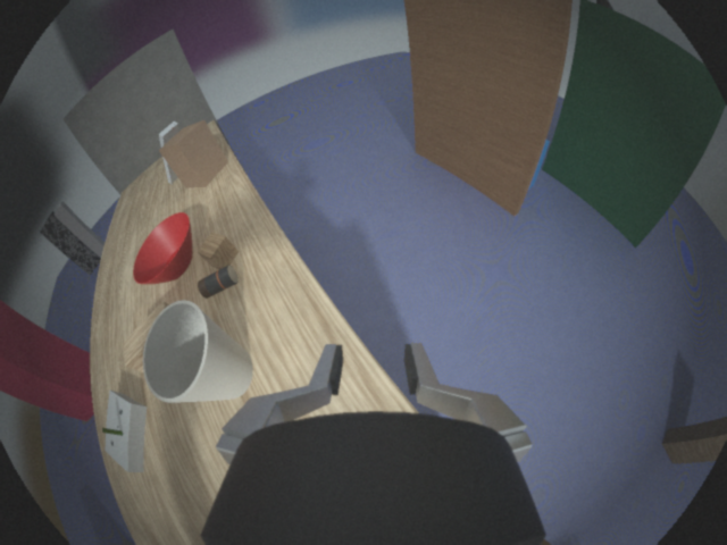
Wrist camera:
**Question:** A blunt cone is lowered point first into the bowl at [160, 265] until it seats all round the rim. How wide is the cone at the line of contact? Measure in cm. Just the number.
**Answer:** 13

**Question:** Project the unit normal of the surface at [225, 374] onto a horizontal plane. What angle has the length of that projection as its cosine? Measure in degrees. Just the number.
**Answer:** 9

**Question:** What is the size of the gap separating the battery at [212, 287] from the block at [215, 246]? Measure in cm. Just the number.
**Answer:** 1

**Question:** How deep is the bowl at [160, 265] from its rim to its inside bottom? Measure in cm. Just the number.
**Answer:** 5

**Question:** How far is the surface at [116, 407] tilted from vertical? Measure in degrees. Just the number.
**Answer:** 87

